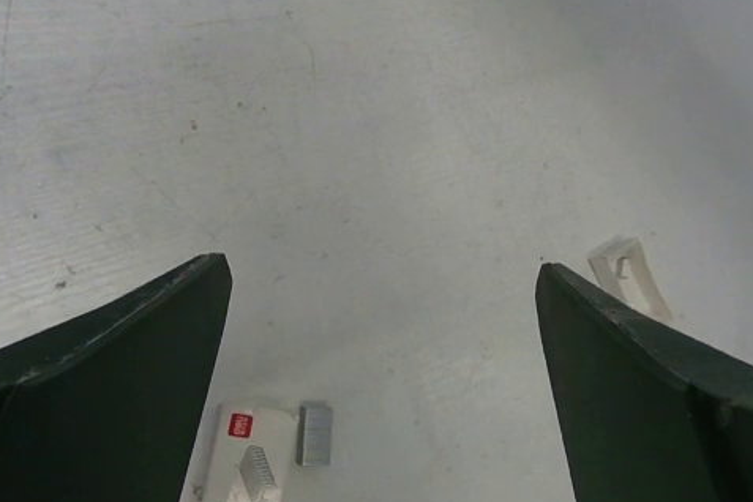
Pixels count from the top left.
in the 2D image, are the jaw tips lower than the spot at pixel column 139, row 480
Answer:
No.
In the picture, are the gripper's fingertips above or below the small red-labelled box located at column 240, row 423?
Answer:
Above.
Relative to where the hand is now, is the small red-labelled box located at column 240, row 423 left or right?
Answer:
Left.
